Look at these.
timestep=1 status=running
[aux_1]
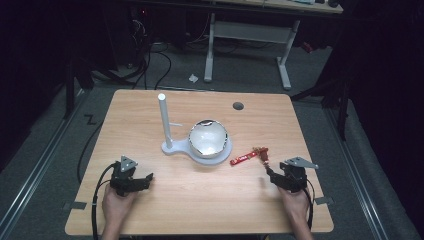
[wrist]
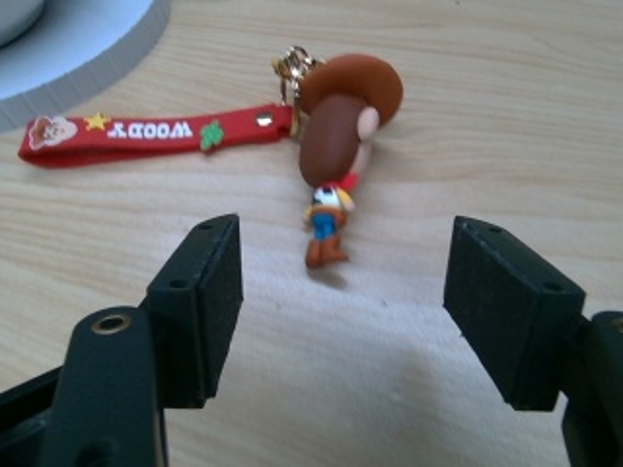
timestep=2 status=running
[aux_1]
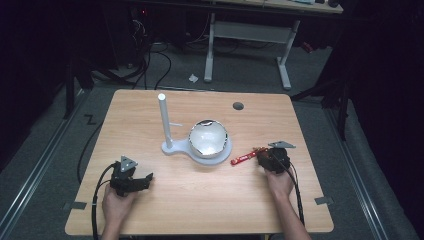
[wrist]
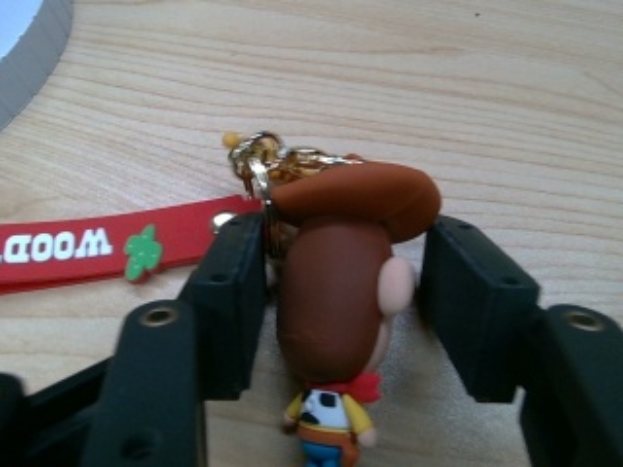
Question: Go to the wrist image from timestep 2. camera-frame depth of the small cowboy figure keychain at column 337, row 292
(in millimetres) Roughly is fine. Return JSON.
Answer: {"result_mm": 73}

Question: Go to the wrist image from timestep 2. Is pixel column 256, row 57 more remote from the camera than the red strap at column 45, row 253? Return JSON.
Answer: {"result": true}

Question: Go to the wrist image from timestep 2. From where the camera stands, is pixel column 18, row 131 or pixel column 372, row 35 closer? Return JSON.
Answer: {"result": "pixel column 18, row 131"}

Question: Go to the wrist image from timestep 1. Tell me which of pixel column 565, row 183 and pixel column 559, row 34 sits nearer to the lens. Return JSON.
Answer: {"result": "pixel column 565, row 183"}

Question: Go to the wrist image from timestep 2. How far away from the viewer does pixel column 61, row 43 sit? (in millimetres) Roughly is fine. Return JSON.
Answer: {"result_mm": 150}

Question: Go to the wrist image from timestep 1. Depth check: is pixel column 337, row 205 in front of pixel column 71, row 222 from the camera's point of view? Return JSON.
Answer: {"result": true}

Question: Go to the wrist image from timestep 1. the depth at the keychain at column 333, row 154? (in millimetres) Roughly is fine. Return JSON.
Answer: {"result_mm": 138}

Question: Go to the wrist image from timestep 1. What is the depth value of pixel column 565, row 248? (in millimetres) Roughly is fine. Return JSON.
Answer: {"result_mm": 142}

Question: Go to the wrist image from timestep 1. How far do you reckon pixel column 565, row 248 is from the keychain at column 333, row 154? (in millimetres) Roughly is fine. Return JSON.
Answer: {"result_mm": 84}

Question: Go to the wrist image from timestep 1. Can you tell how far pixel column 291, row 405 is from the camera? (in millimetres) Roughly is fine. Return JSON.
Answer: {"result_mm": 120}

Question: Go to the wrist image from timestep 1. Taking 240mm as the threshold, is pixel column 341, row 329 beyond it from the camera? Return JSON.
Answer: {"result": false}

